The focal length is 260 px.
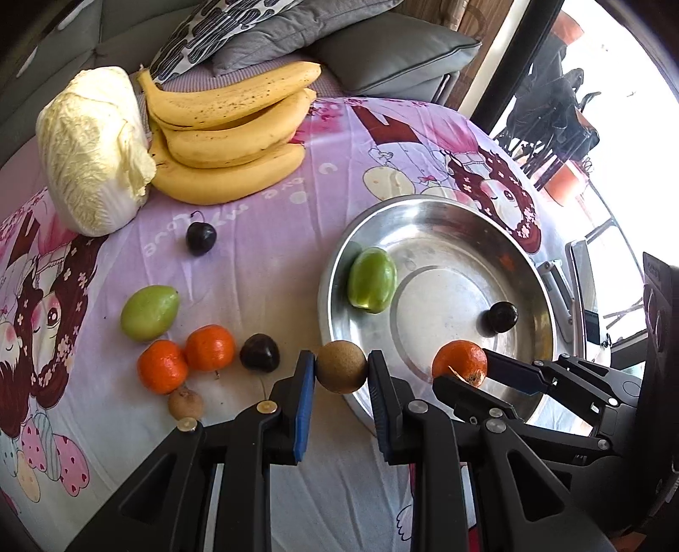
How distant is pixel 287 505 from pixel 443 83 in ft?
2.336

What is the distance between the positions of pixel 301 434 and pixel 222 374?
123 millimetres

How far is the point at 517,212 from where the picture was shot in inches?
11.62

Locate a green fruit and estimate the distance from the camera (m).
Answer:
(150, 312), 0.150 m

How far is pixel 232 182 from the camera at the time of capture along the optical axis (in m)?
0.218

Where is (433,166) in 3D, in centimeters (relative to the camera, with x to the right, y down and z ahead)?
(12.7, -16.8, 30.2)

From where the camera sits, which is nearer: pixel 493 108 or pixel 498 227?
pixel 498 227

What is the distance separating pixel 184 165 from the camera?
0.192m

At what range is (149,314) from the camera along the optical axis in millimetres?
150

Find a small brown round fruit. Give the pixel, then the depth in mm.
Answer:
[341,373], 111 mm

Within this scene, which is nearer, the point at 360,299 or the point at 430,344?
the point at 360,299

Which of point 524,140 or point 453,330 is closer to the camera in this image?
point 453,330

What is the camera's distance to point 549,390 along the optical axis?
11.2 centimetres

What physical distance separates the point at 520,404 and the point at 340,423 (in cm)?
16.5

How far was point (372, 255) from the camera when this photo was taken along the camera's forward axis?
19.6 centimetres

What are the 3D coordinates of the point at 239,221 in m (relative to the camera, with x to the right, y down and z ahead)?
(-0.092, -0.066, 0.223)

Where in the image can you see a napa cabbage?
(91,148)

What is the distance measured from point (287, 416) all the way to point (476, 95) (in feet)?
3.301

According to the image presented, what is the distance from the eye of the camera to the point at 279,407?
8.0cm

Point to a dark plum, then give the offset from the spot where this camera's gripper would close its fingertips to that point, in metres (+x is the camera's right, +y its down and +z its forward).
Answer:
(260, 352), offset (-0.052, 0.006, 0.036)

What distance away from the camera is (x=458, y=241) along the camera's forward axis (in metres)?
0.250
